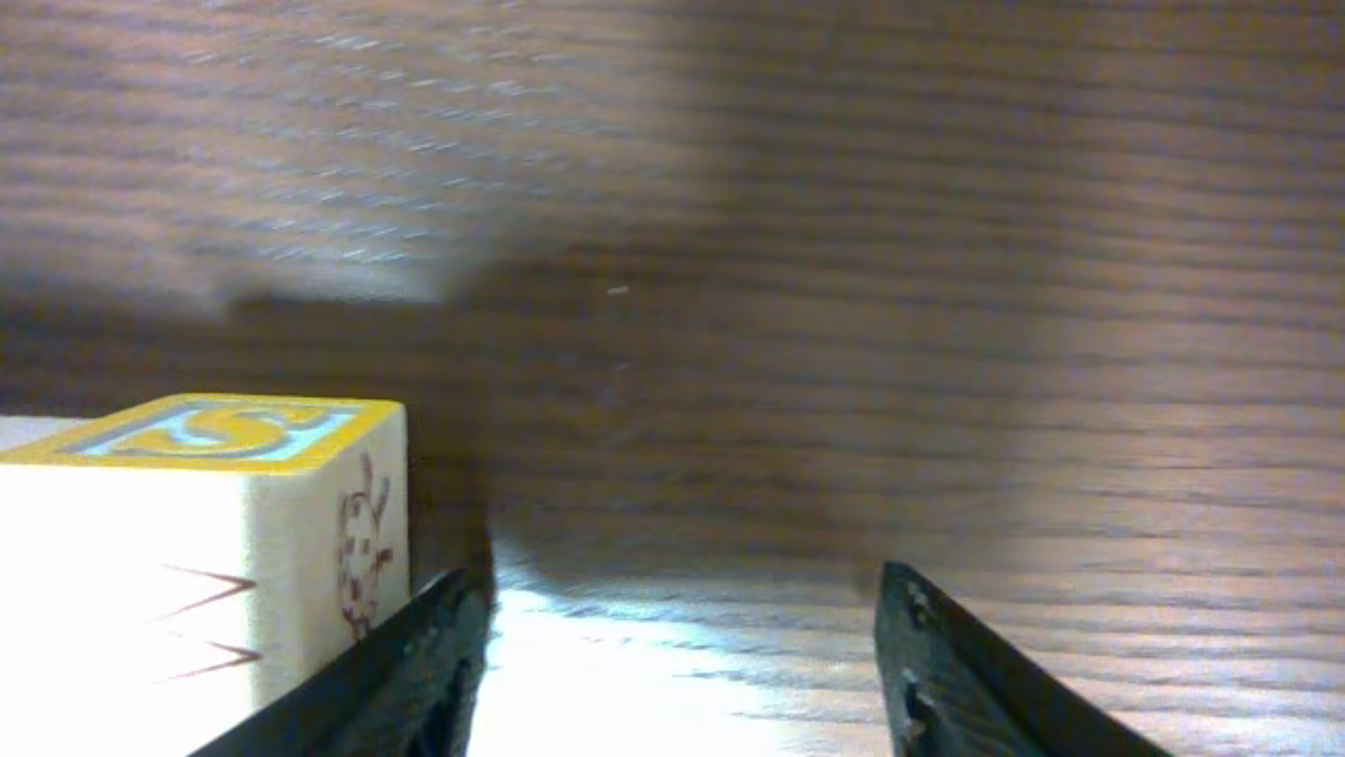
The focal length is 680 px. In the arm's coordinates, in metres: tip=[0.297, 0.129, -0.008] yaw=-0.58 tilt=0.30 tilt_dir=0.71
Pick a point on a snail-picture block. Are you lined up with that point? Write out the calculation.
Snail-picture block: at (202, 560)
Spot straight below the gripper: (662, 609)
Error right in the picture ≈ -0.044 m
Error up in the picture ≈ 0.022 m
Picture right, in the arm's axes = (cos(yaw), sin(yaw)) = (cos(-0.58), sin(-0.58)) = (0.836, -0.548)
Picture up, in the arm's axes = (-sin(yaw), cos(yaw)) = (0.548, 0.836)
Move = error right × picture right + error up × picture up = -0.044 × (0.836, -0.548) + 0.022 × (0.548, 0.836) = (-0.025, 0.043) m
Target = tip + move = (0.297, 0.129) + (-0.025, 0.043) = (0.272, 0.172) m
Length of the move = √((-0.025)² + 0.043²) = 0.050 m
Lined up (within 0.02 m)? 0.050 ≥ 0.02, so no
